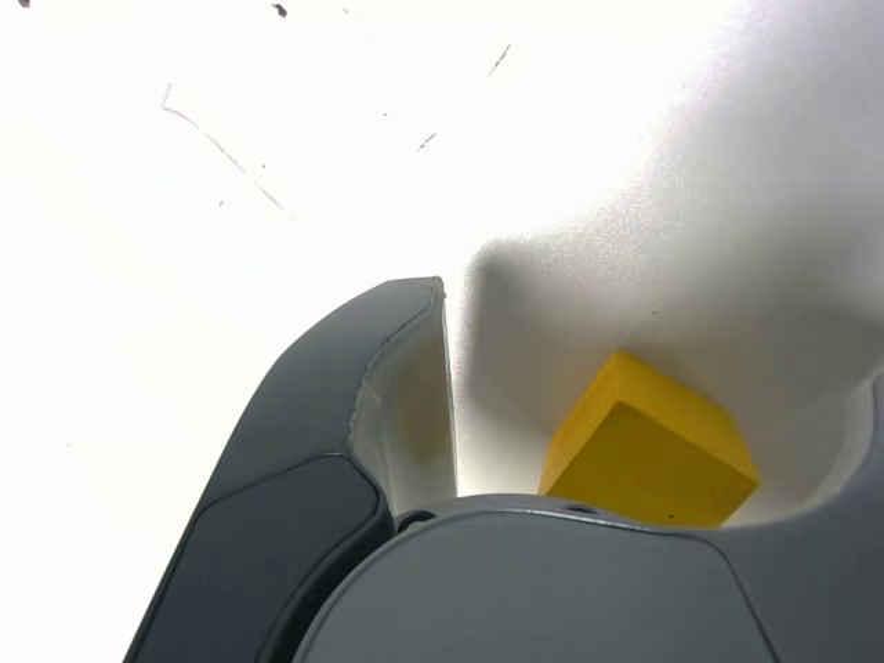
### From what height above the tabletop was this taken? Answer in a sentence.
The camera is 6.5 inches above the tabletop.

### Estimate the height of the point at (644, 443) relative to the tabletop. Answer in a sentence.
Measured up from the tabletop, the point at (644, 443) is at 1.6 inches.

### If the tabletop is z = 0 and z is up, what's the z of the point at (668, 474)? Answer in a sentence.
Relative to the tabletop, the height of the point at (668, 474) is 1.6 inches.

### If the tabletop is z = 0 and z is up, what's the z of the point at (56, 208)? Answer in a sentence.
Relative to the tabletop, the height of the point at (56, 208) is 0.0 inches.

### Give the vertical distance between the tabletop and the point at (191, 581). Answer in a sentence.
The point at (191, 581) is 5.0 inches above the tabletop.

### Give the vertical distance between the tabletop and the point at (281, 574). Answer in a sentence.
Measured up from the tabletop, the point at (281, 574) is at 4.9 inches.

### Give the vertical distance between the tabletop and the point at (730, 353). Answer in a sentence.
Relative to the tabletop, the height of the point at (730, 353) is 0.0 inches.

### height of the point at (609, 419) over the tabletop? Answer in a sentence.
Relative to the tabletop, the height of the point at (609, 419) is 1.6 inches.

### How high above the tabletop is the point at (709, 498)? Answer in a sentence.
Measured up from the tabletop, the point at (709, 498) is at 1.6 inches.

